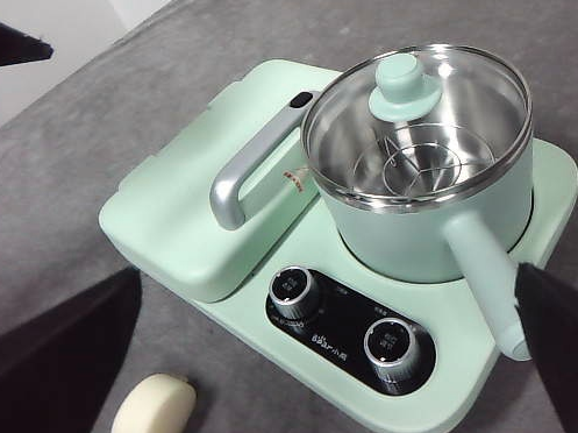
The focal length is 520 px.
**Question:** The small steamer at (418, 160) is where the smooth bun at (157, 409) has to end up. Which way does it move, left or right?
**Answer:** right

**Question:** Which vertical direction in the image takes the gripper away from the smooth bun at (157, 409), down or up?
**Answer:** up

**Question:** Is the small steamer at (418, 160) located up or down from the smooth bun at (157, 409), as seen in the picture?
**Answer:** up

